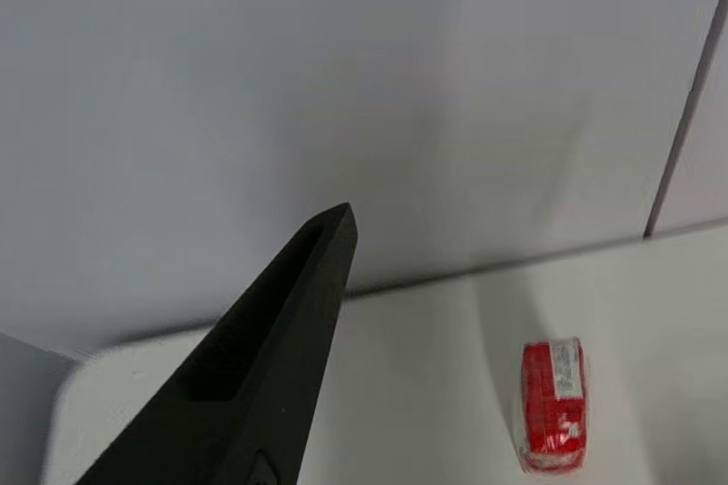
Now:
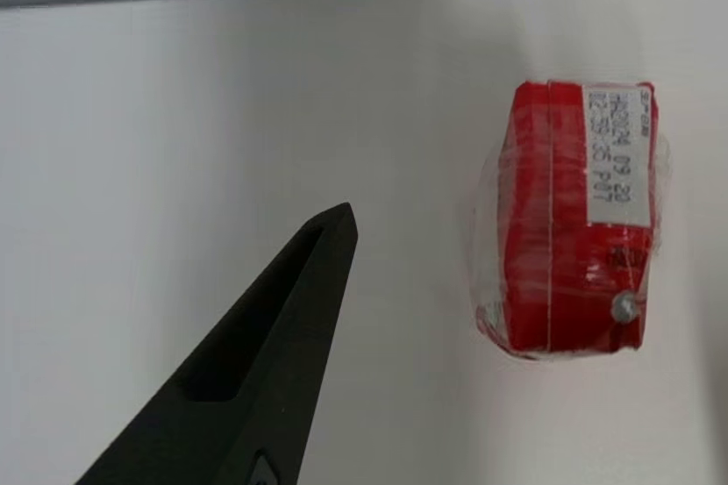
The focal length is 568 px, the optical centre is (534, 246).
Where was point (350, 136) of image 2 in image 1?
[442, 366]
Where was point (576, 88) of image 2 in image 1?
[547, 344]
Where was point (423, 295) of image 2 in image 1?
[489, 453]
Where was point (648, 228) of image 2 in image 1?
[582, 399]
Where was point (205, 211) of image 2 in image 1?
[367, 417]
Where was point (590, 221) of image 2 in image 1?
[557, 397]
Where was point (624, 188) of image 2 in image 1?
[569, 383]
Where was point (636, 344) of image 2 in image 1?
[582, 448]
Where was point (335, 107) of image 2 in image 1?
[433, 351]
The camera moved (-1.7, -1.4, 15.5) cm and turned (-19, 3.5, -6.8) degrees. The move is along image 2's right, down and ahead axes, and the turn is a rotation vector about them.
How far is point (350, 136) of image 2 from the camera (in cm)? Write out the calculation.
Match in image 1: (442, 366)
Lens distortion: small
Without the rotation = (442, 366) rotated by (19, -3.5, 6.8) degrees = (405, 162)
Parallax in x = 405 − 350 = 55 px
Pixels from centre = 405 − 534 = -129 px
Depth = (focal length × move right − pixels from centre × move ahead) / parallax = (568 × (-1.7) − (-129) × 15.5) / 55 = (-965.6 − (-1999.5)) / 55 = 1033.9 / 55 = 18.8 cm
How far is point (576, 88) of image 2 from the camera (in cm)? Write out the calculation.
Match in image 1: (547, 344)
Lens distortion: small
Without the rotation = (547, 344) rotated by (19, -3.5, 6.8) degrees = (512, 153)
Parallax in y = 153 − 88 = 65 px
Pixels from centre = 153 − 246 = -93 px
Depth = (focal length × move down − pixels from centre × move ahead) / parallax = (568 × (-1.4) − (-93) × 15.5) / 65 = (-795.2 − (-1441.5)) / 65 = 646.3 / 65 = 9.9 cm
